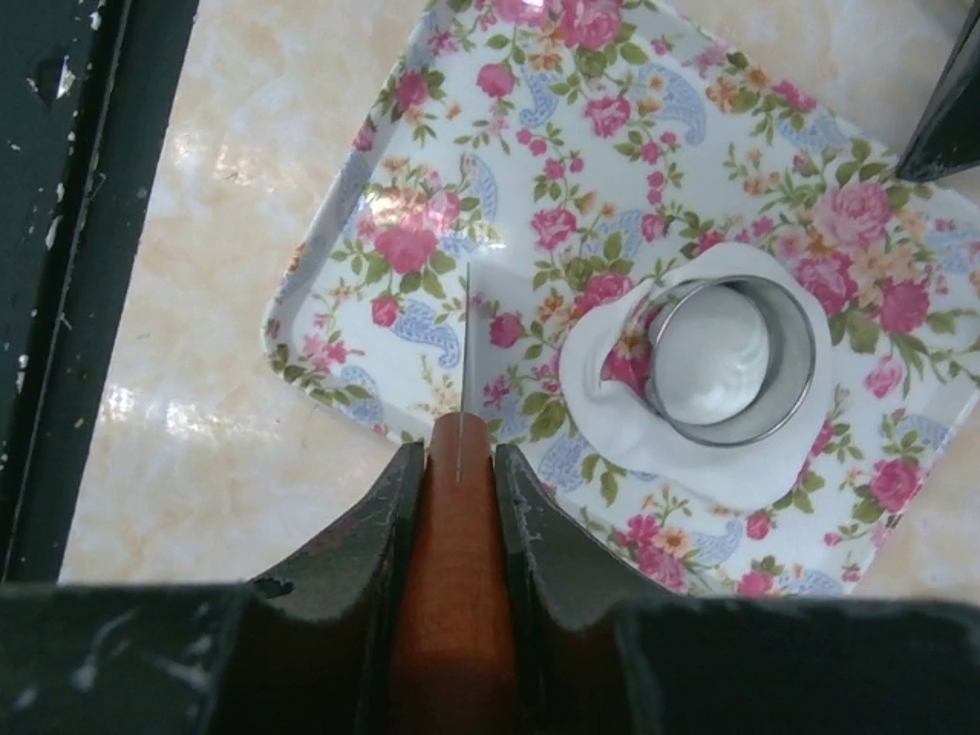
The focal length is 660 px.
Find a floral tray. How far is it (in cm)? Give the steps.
Location: (581, 141)
Edges: (359, 132), (944, 447)
Size in the image = √((944 − 359)² + (447 − 132)²) = 664 px
Physical size ≈ 30.9 cm
Distance from the camera = focal length × physical size / size in the image = 660 × 30.9 / 664 = 30.7 cm
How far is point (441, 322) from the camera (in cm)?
29.6
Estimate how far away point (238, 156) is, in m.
0.285
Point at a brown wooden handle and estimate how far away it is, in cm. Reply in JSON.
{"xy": [454, 695], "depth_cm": 7.3}
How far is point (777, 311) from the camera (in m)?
0.299
